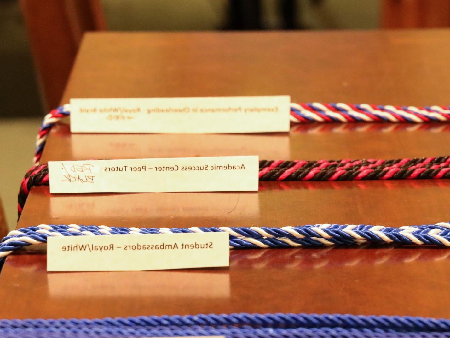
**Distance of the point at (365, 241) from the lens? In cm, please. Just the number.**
54.0

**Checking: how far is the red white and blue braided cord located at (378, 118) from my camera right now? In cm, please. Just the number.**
63.1

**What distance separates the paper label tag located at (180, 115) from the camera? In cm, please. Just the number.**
62.2

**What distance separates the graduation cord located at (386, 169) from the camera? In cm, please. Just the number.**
58.3

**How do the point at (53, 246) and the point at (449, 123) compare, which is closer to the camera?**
point at (53, 246)

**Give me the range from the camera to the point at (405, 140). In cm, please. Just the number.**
61.8

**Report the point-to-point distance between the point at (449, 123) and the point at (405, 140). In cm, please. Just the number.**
3.2

